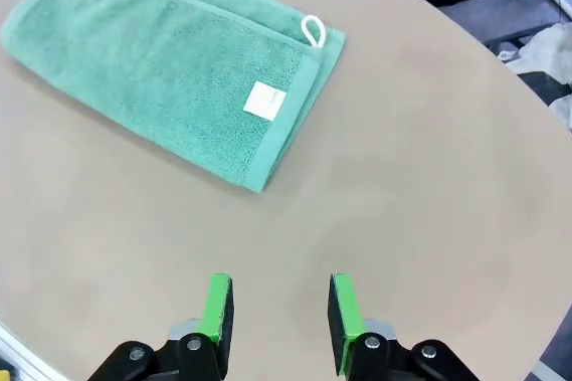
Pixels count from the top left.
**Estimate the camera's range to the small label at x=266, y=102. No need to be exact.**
Depth: 0.34 metres.

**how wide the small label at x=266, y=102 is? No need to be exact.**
Close to 0.03 metres.

